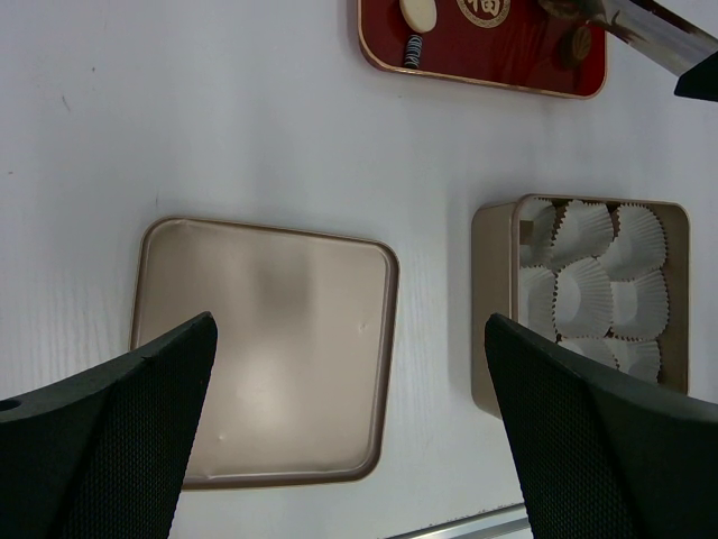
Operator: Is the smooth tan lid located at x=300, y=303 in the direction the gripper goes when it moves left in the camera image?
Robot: yes
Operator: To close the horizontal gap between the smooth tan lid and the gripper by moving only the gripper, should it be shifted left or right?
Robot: left
